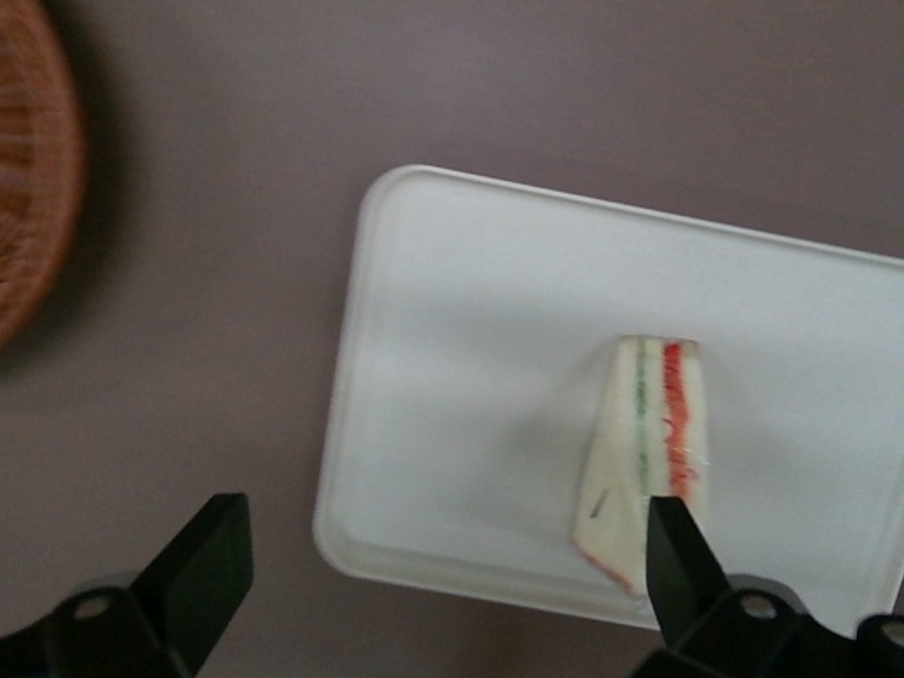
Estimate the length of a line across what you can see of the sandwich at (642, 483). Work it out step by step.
Real size ≈ 14.3 cm
Edge pixels: (626, 589), (665, 339)
Size in pixels = √((665 - 626)² + (589 - 339)²) = 253 px
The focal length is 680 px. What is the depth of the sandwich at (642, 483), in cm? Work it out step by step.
Distance = focal length · real size / size in pixels = 680 · 14.3 / 253 = 38.4 cm
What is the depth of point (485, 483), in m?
0.432
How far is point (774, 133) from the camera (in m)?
0.394
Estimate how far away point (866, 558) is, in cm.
43.7
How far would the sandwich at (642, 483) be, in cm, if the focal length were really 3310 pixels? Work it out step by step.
Distance = focal length · real size / size in pixels = 3310 · 14.3 / 253 = 187.1 cm
